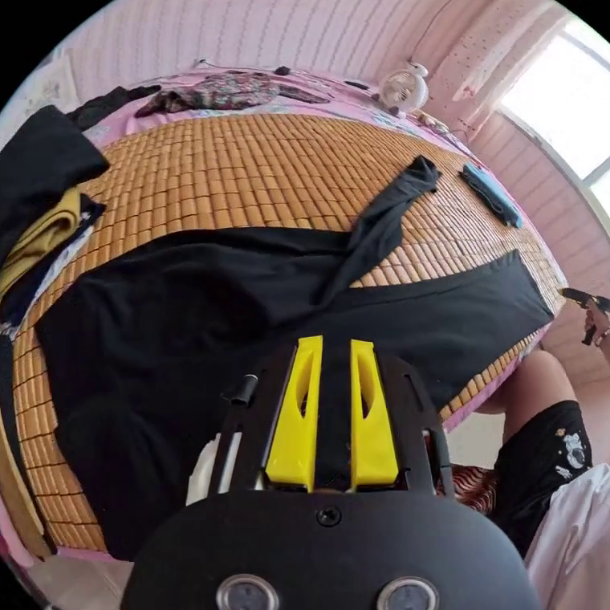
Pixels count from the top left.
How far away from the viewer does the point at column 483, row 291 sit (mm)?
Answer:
Approximately 395 mm.
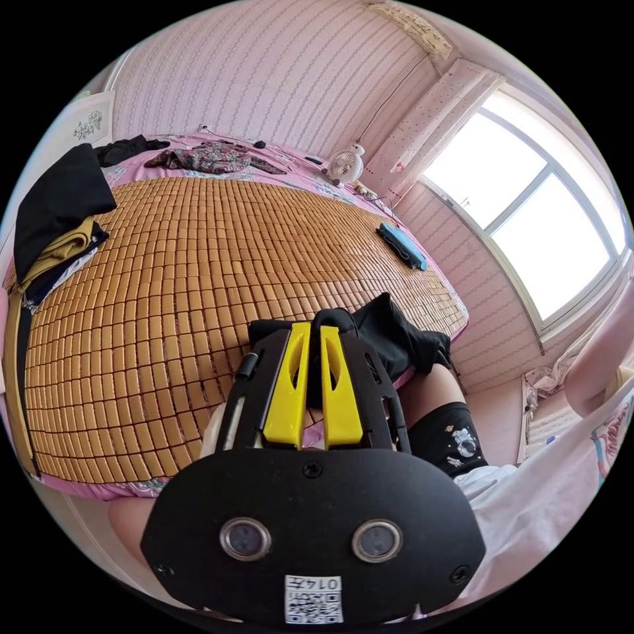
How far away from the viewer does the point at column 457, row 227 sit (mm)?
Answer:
Approximately 1389 mm.
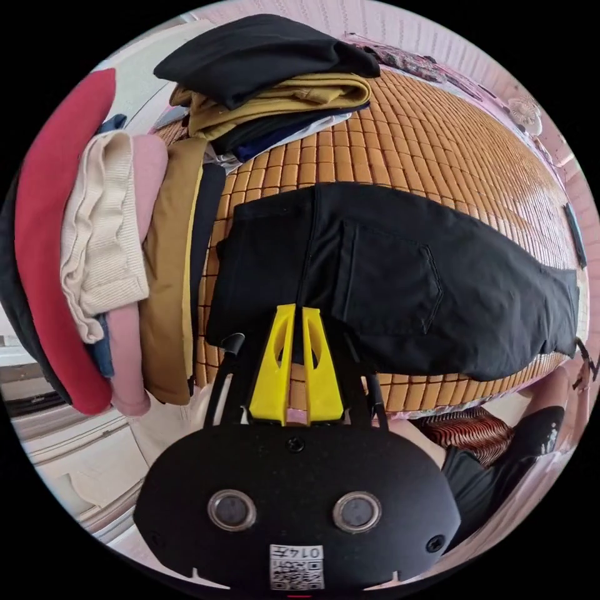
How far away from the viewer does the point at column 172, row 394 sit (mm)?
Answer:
Approximately 174 mm.
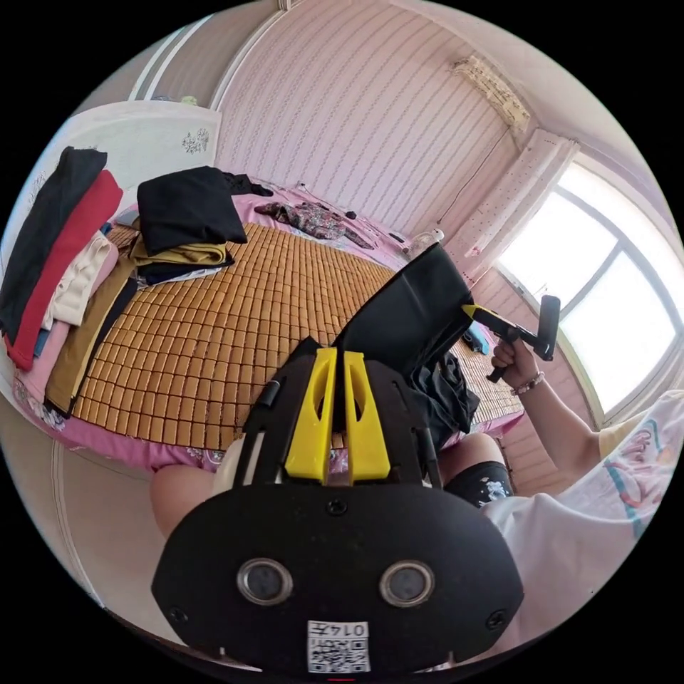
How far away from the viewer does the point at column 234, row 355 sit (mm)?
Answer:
Approximately 387 mm.
